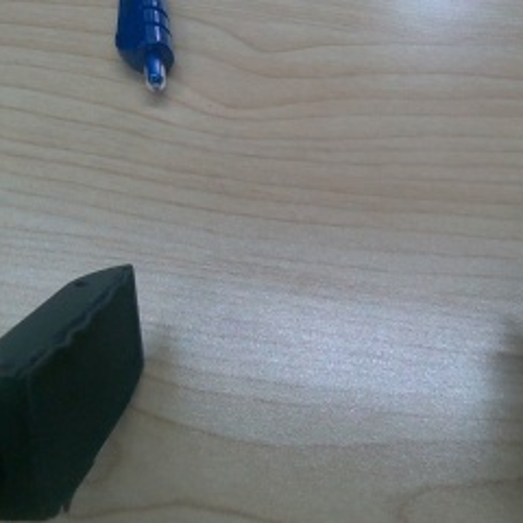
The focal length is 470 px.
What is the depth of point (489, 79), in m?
0.14
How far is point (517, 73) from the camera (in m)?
0.14
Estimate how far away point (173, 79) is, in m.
0.14
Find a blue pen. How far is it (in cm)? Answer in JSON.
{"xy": [144, 35], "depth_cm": 13.5}
